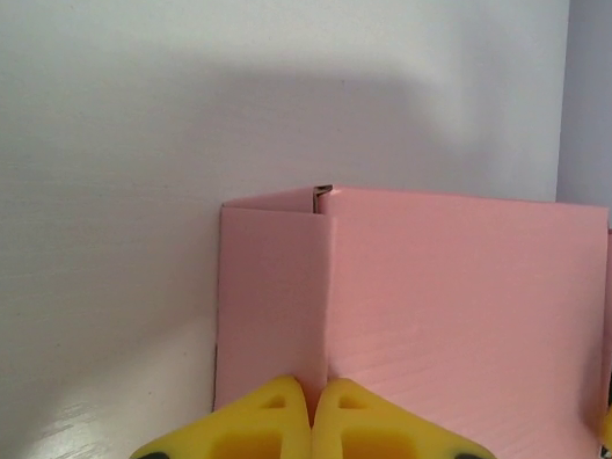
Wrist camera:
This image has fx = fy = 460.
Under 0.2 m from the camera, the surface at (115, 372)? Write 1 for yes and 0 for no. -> 1
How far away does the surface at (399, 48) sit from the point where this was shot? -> approx. 0.213 m
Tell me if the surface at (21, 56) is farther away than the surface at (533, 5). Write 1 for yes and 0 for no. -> 0
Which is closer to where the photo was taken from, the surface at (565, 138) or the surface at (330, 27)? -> the surface at (330, 27)
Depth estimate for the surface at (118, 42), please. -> approx. 0.098 m
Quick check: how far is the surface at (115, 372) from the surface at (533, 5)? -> approx. 0.528 m
